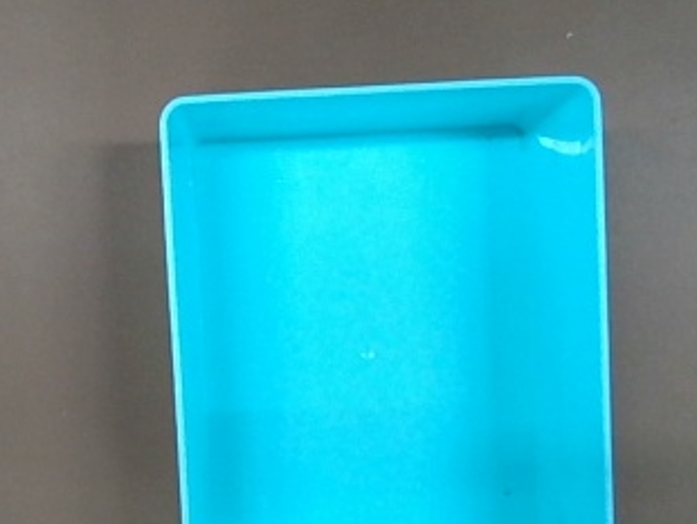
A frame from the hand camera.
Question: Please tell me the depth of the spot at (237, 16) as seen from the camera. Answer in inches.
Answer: 22.5 inches

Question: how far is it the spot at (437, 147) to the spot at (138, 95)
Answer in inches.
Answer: 7.8 inches

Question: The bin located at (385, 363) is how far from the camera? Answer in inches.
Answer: 22.8 inches

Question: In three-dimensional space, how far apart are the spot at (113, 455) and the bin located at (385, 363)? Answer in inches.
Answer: 7.5 inches

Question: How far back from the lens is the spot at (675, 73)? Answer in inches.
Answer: 23.8 inches

